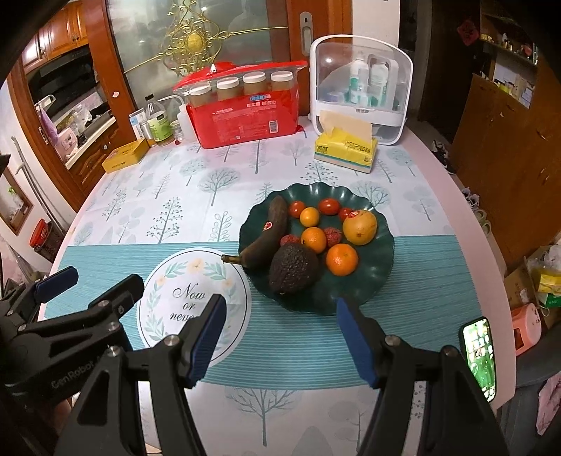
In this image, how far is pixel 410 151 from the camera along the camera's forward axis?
19.10 inches

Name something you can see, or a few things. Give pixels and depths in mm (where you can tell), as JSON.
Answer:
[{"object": "bumpy avocado", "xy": [293, 268], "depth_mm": 261}, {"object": "blackened banana", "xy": [268, 233], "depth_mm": 309}, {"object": "cherry tomatoes", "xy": [329, 206], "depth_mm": 348}, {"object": "lit phone", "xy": [479, 356]}, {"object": "yellow tissue pack", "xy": [345, 149], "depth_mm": 411}, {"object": "round tabletop", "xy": [414, 168], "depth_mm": 440}]

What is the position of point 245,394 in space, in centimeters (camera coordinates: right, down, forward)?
(-4.6, 19.3, 21.8)

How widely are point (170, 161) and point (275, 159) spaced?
31.4 centimetres

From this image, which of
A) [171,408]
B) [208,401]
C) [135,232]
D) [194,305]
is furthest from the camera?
[135,232]

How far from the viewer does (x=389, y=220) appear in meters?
0.355

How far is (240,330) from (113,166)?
0.730 m

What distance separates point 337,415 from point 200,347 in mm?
232

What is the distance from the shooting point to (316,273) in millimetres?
273

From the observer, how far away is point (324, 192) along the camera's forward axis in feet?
1.230

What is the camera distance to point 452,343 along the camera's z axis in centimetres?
21.7

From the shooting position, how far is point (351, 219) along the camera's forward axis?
300 mm

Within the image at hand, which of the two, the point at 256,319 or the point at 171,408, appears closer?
the point at 171,408

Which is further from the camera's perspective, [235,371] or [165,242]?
[165,242]

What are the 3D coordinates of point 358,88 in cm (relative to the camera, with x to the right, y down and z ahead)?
(18.9, -37.5, 40.2)

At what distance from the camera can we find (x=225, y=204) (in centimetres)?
40.6

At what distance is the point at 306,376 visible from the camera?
0.748 ft

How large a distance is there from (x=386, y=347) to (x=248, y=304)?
0.793ft
